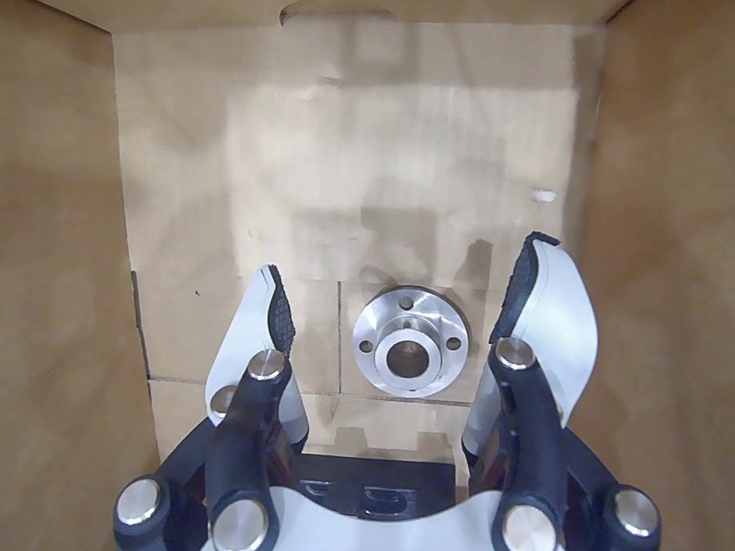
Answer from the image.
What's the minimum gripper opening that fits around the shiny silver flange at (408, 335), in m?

0.055 metres

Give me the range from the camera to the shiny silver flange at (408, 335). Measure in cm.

17.3 centimetres

